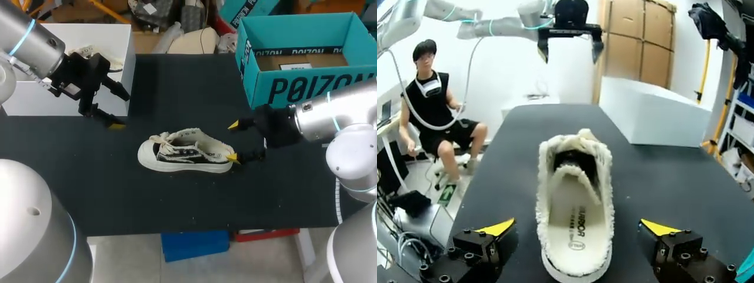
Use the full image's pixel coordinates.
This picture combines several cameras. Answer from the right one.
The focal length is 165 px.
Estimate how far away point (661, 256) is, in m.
0.068
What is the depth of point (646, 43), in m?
1.114
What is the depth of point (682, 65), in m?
1.170
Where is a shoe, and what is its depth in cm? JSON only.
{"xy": [574, 206], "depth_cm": 20.5}
